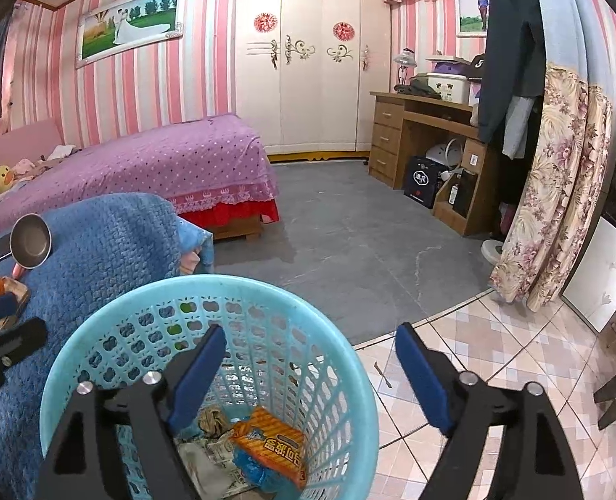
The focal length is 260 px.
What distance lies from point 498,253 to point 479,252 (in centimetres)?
11.5

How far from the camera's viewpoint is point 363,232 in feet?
4.28

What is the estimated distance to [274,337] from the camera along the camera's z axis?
22.7 cm

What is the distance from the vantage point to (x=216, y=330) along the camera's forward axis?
3.97 inches

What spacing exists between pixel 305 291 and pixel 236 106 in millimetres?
1841

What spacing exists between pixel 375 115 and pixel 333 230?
1.20m

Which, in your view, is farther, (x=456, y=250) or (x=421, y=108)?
(x=421, y=108)

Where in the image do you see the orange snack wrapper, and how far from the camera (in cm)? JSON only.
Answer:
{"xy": [272, 444], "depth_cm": 21.3}

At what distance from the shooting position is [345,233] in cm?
129.2

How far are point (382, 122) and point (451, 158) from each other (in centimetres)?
63.9

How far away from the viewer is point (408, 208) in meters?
1.57

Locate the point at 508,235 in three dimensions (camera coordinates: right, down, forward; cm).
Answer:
(105.1, -8.2, 106.0)

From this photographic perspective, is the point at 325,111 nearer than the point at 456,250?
No

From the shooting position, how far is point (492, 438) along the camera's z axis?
41.5 cm

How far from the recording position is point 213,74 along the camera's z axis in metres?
2.17

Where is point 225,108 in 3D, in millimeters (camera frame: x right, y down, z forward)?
(-900, -1551, 2434)

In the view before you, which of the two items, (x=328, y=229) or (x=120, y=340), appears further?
(x=328, y=229)

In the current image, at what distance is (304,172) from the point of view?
213.7cm
